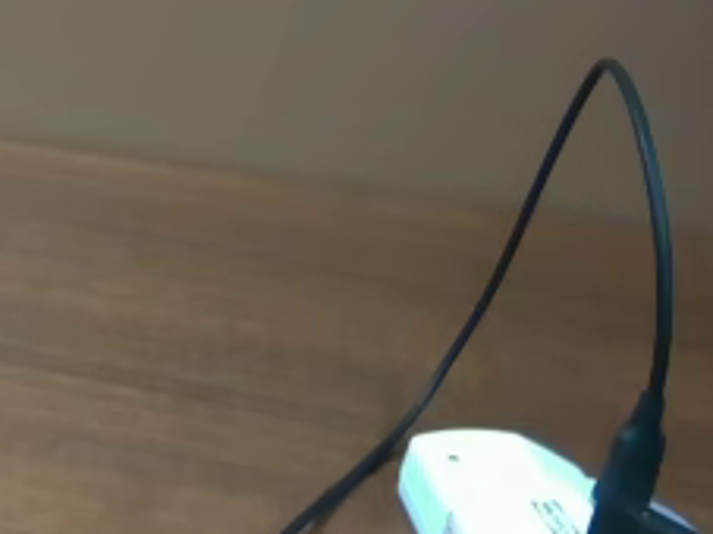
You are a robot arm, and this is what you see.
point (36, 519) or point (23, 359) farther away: point (23, 359)
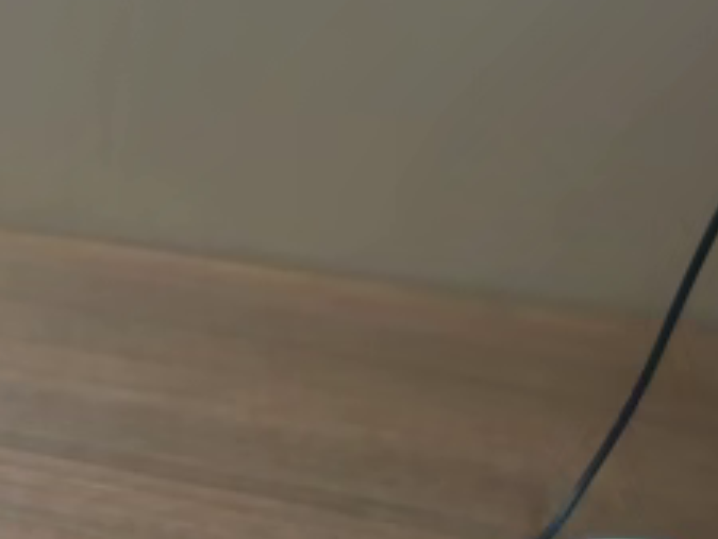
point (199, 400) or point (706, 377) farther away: point (706, 377)
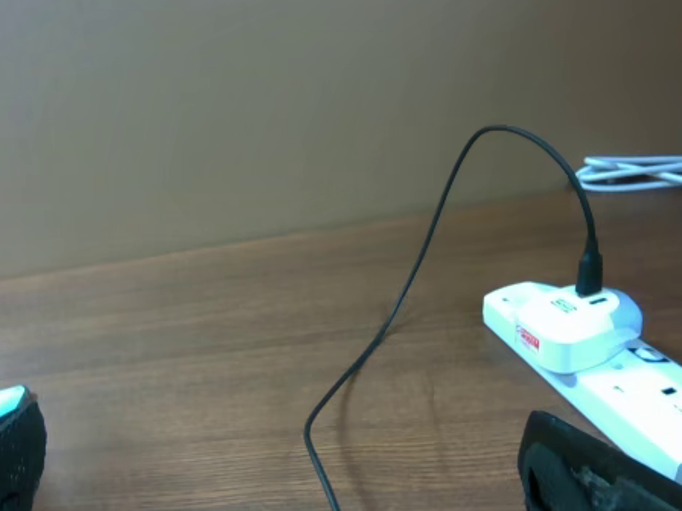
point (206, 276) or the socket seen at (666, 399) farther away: point (206, 276)
